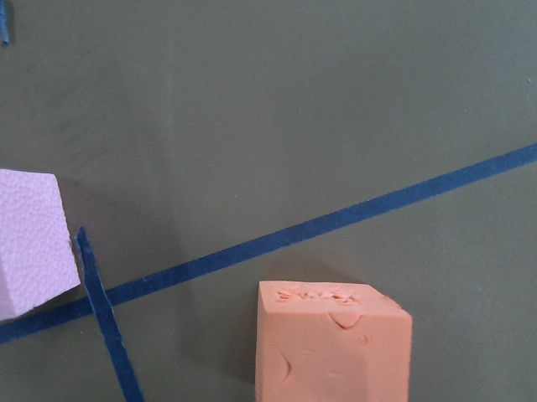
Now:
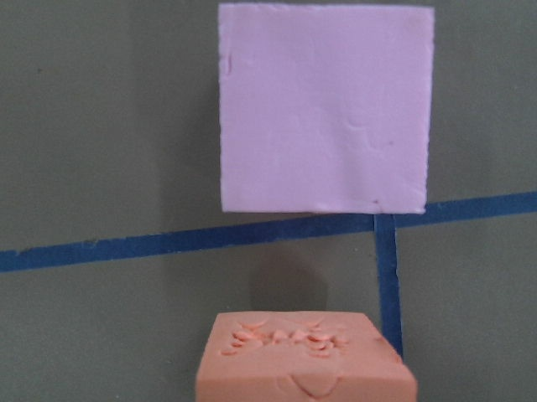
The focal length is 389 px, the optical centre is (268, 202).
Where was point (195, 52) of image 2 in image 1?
out of view
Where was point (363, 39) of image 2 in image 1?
out of view
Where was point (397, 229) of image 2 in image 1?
[112, 307]
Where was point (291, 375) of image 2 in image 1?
moved
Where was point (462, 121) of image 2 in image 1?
[143, 208]
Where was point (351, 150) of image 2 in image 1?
out of view
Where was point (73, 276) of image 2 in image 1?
out of view
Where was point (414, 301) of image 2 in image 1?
[144, 365]
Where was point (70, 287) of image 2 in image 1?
out of view
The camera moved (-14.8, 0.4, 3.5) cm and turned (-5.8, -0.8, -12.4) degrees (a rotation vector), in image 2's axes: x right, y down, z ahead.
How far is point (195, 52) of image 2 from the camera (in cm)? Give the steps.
Same point in image 1: out of view, so can't triangulate
Depth by eye: about 16.6 cm
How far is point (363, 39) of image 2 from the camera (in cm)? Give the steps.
Same point in image 1: out of view, so can't triangulate
Depth by eye: about 11.2 cm
